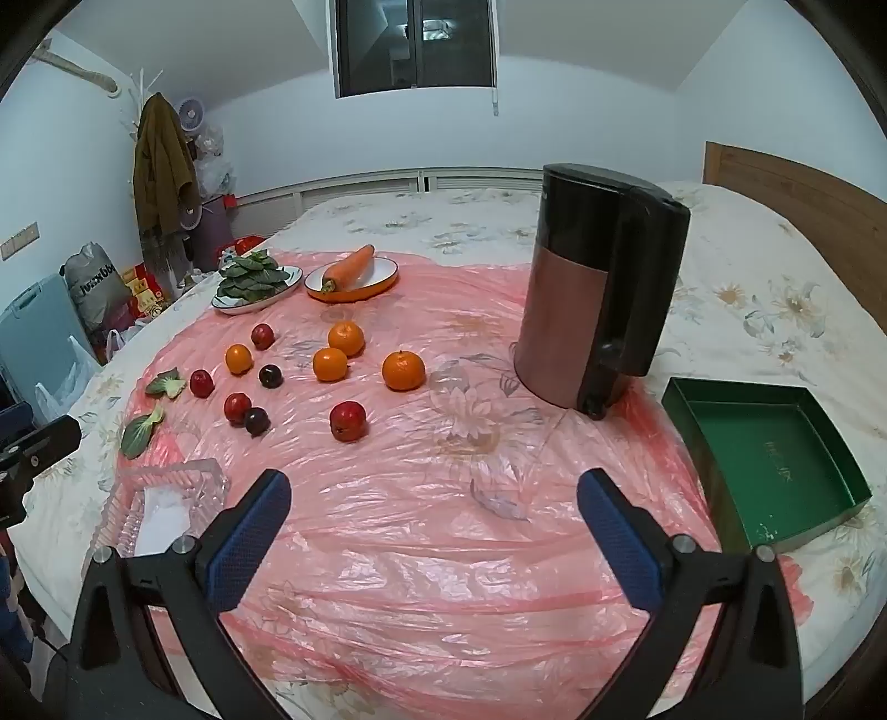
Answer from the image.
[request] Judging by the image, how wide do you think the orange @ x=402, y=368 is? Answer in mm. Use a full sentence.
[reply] The width across the orange @ x=402, y=368 works out to 44 mm.
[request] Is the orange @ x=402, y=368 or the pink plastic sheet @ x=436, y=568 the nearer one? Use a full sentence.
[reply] Of the orange @ x=402, y=368 and the pink plastic sheet @ x=436, y=568, the camera is closer to the pink plastic sheet.
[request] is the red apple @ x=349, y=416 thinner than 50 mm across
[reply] yes
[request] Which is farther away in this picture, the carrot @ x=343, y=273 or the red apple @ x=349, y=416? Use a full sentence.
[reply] Checking the carrot @ x=343, y=273 against the red apple @ x=349, y=416, the farther from the camera turns out to be the carrot.
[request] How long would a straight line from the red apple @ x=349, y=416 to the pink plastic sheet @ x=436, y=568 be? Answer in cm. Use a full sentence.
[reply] The red apple @ x=349, y=416 and the pink plastic sheet @ x=436, y=568 are 15.2 cm apart.
